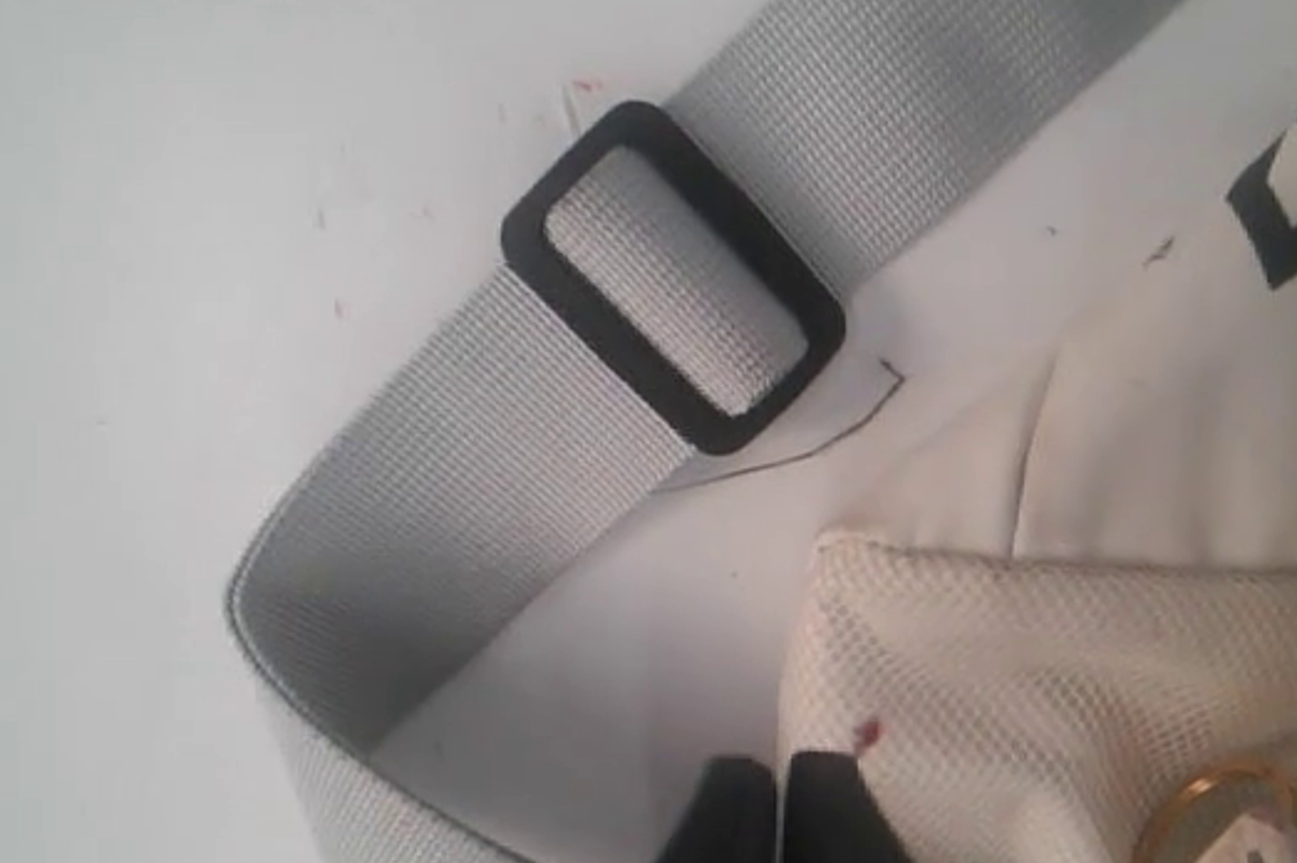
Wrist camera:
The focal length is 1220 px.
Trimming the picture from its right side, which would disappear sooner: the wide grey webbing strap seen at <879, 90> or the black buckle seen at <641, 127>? the wide grey webbing strap
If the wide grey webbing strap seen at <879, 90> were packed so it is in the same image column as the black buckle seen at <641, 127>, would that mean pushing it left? yes
